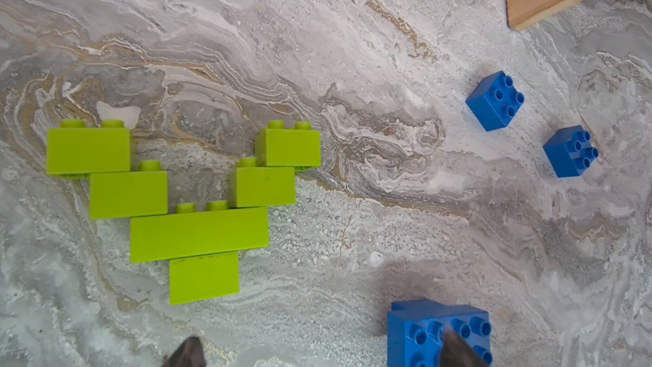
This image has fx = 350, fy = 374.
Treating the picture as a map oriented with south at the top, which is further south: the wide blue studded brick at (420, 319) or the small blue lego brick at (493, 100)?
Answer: the small blue lego brick
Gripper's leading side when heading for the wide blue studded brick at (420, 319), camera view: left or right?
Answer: right
